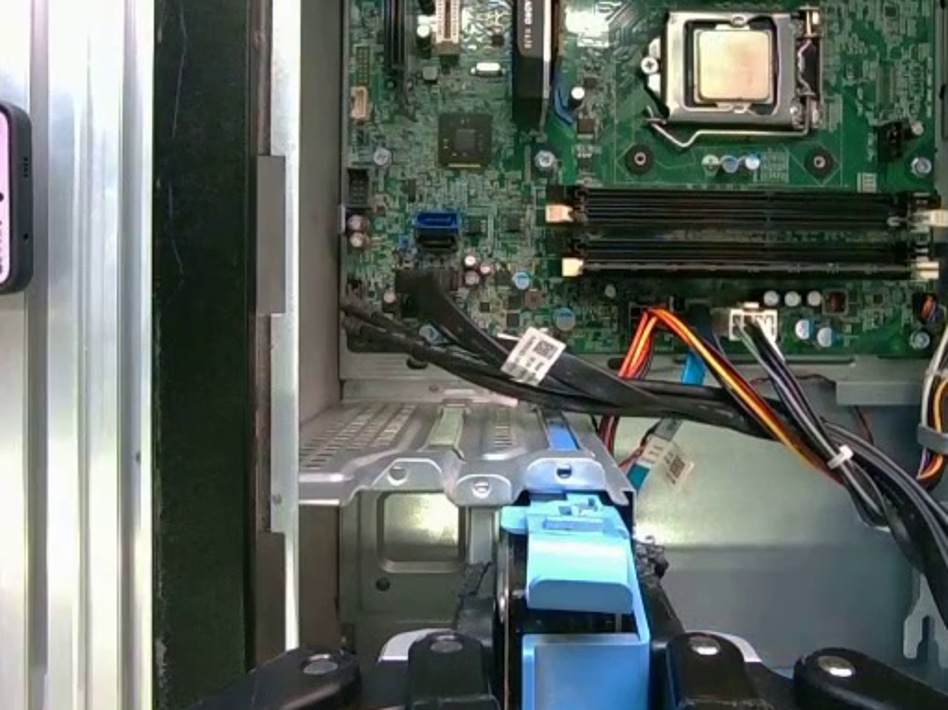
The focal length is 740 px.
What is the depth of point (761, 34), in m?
0.296
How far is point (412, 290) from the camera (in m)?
0.260
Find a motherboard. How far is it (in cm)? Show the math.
Location: (642, 67)
Endpoints: (349, 101), (937, 101)
Apparent span = 937 - 349 = 588 px
Real span ~ 24.4 cm
Depth = focal length * real span / apparent span = 740 * 24.4 / 588 = 30.7 cm
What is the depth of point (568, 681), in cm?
11.4
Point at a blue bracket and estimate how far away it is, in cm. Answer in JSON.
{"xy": [585, 681], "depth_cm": 11.4}
